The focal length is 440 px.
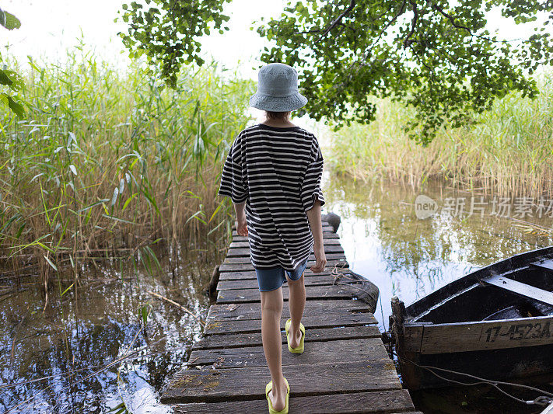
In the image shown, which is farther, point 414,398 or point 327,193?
point 327,193

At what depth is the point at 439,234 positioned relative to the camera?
601 centimetres

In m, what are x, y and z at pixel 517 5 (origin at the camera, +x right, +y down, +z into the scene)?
(1.81, -1.52, 3.30)

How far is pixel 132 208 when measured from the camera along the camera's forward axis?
4.72 metres

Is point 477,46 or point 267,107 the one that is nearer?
point 267,107

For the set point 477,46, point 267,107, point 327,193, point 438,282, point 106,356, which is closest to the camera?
point 267,107

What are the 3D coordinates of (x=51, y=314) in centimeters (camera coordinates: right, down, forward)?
(-184, 89, 359)

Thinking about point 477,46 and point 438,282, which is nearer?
point 477,46

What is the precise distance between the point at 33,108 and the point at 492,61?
3988 millimetres

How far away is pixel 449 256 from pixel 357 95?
255 cm

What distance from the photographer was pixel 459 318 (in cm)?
314

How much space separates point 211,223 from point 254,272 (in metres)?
2.14

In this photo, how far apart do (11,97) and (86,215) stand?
217 cm

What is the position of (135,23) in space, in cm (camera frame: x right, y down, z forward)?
(-93, -121, 290)

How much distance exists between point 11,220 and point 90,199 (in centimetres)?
90

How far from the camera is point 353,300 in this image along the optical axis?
2.98 metres

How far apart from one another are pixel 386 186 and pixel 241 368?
781 centimetres

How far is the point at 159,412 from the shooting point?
1.96m

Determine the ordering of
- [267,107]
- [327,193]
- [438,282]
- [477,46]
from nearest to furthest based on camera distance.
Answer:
[267,107] < [477,46] < [438,282] < [327,193]

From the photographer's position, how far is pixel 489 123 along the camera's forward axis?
24.5 feet

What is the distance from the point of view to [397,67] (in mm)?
3831

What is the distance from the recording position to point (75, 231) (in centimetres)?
353

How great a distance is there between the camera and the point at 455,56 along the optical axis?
374cm
